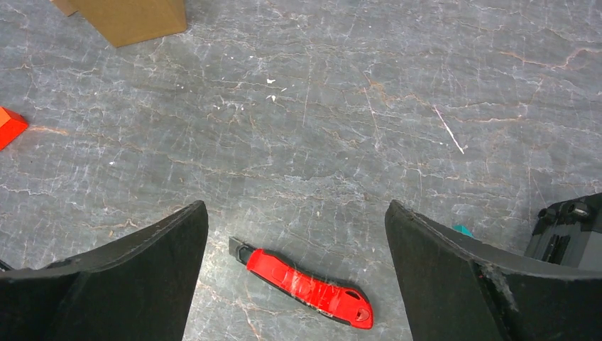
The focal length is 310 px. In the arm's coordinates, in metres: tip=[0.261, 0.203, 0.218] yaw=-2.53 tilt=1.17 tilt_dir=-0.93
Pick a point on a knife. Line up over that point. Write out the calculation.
Knife: at (301, 285)
Where the gripper would land: (309, 237)
Gap right in the picture ≈ -0.009 m
Gap up in the picture ≈ -0.051 m
Picture right, in the arm's axes = (cos(yaw), sin(yaw)) = (cos(-2.53), sin(-2.53)) = (-0.819, -0.574)
Picture up, in the arm's axes = (-sin(yaw), cos(yaw)) = (0.574, -0.819)
Move = gap right × picture right + gap up × picture up = -0.009 × (-0.819, -0.574) + (-0.051) × (0.574, -0.819) = (-0.022, 0.047) m
Goal = tip + move = (0.261, 0.203) + (-0.022, 0.047) = (0.239, 0.250) m
Distance to move = √((-0.022)² + 0.047²) = 0.052 m
Lined up already (within 0.02 m)? 0.052 ≥ 0.02, so no
